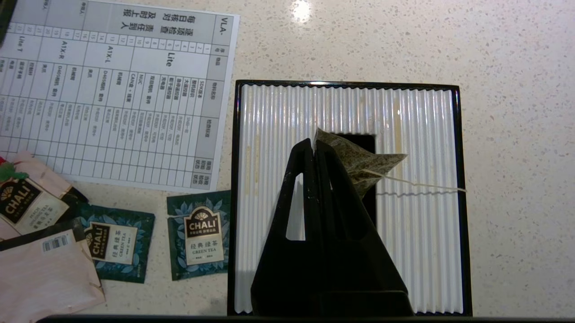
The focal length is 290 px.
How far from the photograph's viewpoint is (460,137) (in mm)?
172

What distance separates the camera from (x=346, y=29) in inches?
13.46

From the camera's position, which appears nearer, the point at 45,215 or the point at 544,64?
the point at 45,215

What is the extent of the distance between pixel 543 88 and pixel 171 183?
1.433 feet

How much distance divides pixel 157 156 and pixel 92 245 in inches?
4.46

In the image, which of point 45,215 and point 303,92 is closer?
point 303,92

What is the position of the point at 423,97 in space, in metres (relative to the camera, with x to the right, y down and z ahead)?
(0.081, -0.040, 0.175)

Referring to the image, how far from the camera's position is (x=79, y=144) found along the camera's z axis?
1.058 ft

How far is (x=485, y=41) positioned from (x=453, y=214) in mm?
282

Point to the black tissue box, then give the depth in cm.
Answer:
(351, 103), 17.4 cm

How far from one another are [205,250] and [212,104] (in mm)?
160

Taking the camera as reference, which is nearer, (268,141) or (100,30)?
(268,141)

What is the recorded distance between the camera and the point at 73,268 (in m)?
0.297

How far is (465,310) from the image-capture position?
166mm

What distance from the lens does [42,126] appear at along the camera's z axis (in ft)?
1.060

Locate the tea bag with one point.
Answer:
[359, 161]

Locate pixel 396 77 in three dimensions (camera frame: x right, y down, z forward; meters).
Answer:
(0.125, -0.100, 0.336)

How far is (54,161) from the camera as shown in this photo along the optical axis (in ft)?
1.051

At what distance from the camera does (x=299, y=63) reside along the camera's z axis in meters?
0.338
